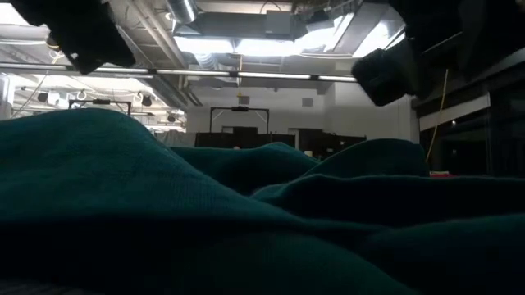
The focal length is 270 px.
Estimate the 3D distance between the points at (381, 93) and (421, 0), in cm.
10.4
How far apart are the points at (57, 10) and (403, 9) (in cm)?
30.5
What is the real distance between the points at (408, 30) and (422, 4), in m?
0.025
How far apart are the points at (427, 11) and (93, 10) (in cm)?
30.7
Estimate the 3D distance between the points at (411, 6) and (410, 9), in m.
0.003
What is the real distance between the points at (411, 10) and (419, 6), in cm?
0.7
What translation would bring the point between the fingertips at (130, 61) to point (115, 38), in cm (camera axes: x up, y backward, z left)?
1.6, 0.9, 0.8
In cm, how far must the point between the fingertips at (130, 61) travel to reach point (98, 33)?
3.0
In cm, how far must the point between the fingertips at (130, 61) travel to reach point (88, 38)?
3.3
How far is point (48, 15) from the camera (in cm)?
20.2
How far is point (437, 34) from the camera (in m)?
0.256
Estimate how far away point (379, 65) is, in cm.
30.7
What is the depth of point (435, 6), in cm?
25.5
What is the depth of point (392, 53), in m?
0.265
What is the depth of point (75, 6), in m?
0.216
